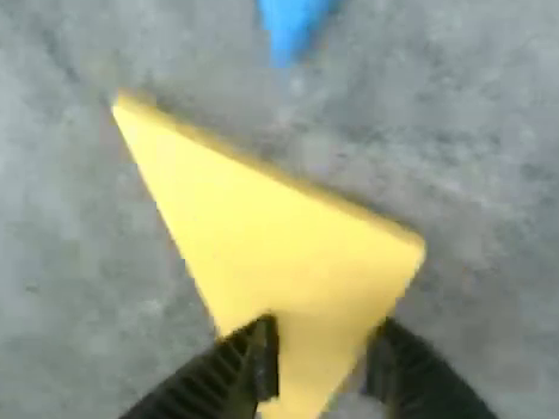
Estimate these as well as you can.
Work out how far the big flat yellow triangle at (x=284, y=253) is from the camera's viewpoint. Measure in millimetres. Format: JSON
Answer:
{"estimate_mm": 110}
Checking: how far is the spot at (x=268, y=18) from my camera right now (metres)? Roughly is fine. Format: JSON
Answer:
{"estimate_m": 0.10}
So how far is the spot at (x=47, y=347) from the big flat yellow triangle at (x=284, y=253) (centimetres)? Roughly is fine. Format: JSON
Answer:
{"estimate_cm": 7}
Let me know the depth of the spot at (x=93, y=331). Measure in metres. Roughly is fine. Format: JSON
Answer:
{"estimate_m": 0.13}
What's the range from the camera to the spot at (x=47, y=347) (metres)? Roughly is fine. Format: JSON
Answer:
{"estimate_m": 0.14}
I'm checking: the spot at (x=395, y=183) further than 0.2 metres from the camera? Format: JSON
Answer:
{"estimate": false}
